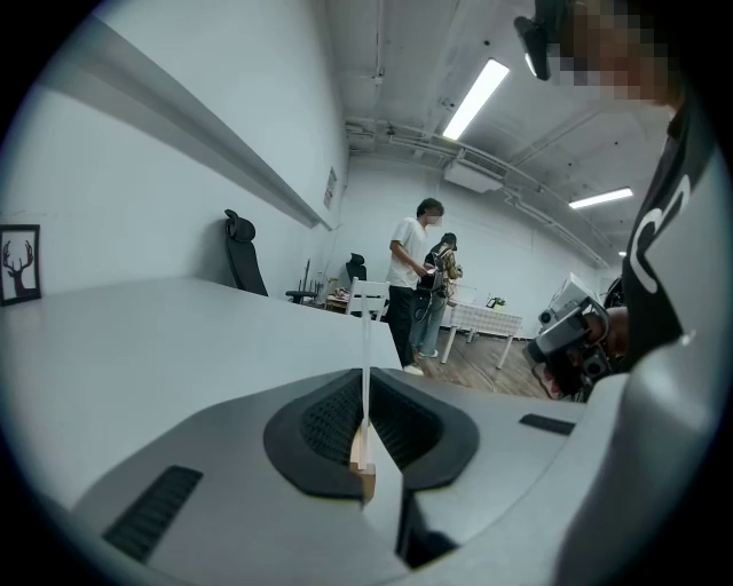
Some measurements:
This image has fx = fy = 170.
camera-to-point column 383, row 247 distance:
2.756m
point column 301, row 364 or point column 282, row 302 farther away:
point column 282, row 302
sensor-to-point column 205, row 285 distance:
0.573m
3D distance between point column 205, row 285 and point column 301, row 364:
0.631m
estimated depth of point column 277, row 200:
1.224m
point column 341, row 341 distance from viewpoint:
0.439m
